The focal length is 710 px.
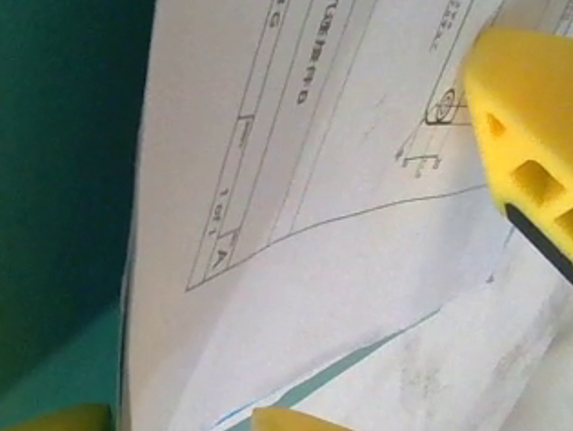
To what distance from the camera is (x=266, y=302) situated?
0.134m

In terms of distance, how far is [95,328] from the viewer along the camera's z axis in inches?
3.83

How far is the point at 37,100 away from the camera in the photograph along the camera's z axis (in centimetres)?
6.9

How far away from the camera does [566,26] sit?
0.206 meters

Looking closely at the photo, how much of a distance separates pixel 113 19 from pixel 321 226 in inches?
2.83

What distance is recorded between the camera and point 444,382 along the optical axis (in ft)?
1.053

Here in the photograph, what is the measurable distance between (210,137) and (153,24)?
0.019 meters

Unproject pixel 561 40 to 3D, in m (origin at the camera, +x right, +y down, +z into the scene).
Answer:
(0.058, -0.038, 0.163)

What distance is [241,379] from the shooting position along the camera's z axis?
0.465 ft

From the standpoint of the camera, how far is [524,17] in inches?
6.84

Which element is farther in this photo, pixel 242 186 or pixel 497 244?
pixel 497 244

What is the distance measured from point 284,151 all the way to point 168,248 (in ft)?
0.085

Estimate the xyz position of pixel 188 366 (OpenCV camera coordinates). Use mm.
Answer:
(-17, 26, 119)

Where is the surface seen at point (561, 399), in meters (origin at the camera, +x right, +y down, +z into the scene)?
(0.214, 0.145, 0.597)

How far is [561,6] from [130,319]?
0.149 meters

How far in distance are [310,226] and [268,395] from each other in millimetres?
47

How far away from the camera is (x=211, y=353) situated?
0.410ft

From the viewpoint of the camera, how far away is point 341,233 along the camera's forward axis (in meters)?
0.147

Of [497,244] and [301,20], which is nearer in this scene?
[301,20]

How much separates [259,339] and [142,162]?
65 mm

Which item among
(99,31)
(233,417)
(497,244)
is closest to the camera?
(99,31)

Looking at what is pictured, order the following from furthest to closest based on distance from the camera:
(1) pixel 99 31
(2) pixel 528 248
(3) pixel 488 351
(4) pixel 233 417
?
(3) pixel 488 351
(2) pixel 528 248
(4) pixel 233 417
(1) pixel 99 31

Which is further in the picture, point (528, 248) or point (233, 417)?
point (528, 248)
